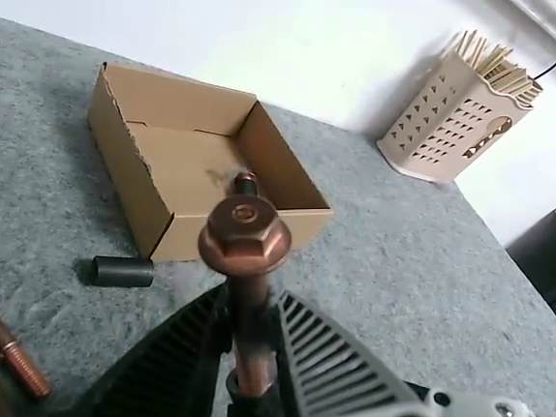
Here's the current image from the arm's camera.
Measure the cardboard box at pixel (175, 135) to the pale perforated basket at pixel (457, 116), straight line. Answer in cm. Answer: 35.4 cm.
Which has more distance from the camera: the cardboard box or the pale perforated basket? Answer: The pale perforated basket.
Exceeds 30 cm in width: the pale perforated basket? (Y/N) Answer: N.
